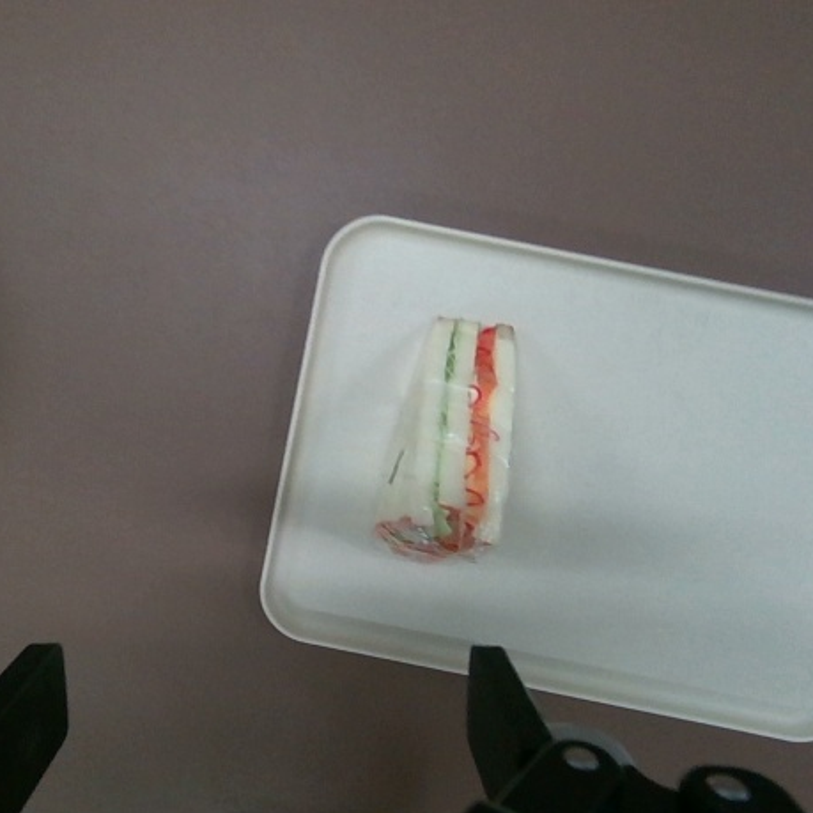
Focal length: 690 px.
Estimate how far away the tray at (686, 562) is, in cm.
42.7
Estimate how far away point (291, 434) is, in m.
0.416
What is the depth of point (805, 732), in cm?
43.3
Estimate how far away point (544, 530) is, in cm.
42.7
